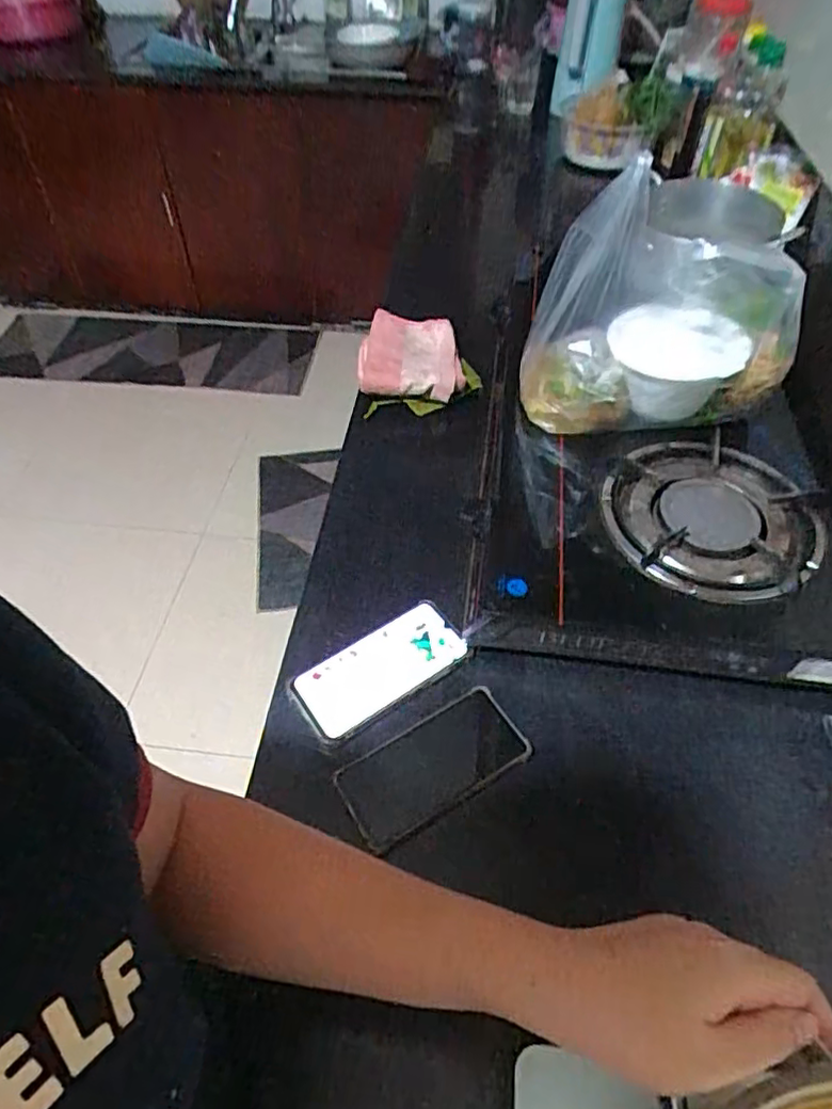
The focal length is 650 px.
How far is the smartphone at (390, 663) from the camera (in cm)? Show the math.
Edges: (307, 717), (451, 627)
Real size parallel to the image plane: about 16.1 cm
Apparent size = sqrt((451 - 307)^2 + (717 - 627)^2) = 170 px
Depth = focal length * real size / apparent size = 650 * 16.1 / 170 = 61.6 cm
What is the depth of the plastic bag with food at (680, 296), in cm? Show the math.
Edges: (539, 298), (804, 298)
Real size parallel to the image plane: about 26.2 cm
Apparent size = 804 - 539 = 265 px
Depth = focal length * real size / apparent size = 650 * 26.2 / 265 = 64.3 cm
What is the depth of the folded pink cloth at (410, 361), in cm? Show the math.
Edges: (357, 358), (460, 359)
Real size parallel to the image plane: about 14.4 cm
Apparent size = sqrt((460 - 357)^2 + (359 - 358)^2) = 103 px
Depth = focal length * real size / apparent size = 650 * 14.4 / 103 = 90.9 cm
